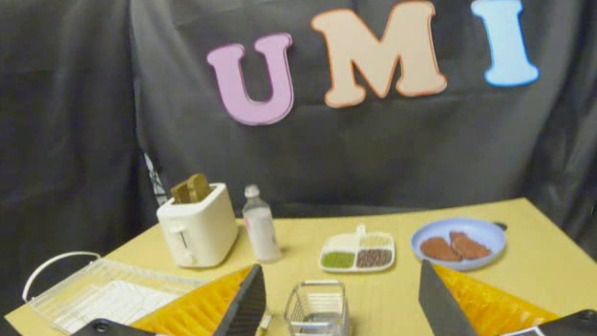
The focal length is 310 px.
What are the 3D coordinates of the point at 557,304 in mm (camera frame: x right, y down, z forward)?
(408, 276, 332)

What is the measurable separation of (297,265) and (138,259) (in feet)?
1.565

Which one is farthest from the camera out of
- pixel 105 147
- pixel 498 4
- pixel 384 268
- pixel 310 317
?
pixel 105 147

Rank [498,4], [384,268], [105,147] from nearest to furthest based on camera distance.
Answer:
[384,268]
[498,4]
[105,147]

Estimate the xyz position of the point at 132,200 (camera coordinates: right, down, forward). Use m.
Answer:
(-0.664, 0.157, 1.115)

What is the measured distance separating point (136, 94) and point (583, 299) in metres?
1.504

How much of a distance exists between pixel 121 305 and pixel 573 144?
1.267 m

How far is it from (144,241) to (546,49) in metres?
1.415

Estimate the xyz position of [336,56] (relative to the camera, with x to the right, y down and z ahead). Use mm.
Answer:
(107, -381, 878)

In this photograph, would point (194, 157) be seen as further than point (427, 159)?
Yes

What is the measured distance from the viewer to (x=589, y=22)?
523mm

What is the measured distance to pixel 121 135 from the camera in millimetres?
1080

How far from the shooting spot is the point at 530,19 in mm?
635

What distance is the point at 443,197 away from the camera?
873 mm

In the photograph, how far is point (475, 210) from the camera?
738 mm

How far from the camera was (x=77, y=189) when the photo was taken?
910 millimetres

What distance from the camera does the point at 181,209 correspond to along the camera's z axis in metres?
0.673

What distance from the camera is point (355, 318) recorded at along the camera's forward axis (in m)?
0.472

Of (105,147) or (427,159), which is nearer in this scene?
(427,159)

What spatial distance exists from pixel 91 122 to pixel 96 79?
0.608ft

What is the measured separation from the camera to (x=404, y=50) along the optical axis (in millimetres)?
807

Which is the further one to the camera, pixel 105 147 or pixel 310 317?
pixel 105 147

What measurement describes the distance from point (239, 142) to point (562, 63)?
1081 millimetres
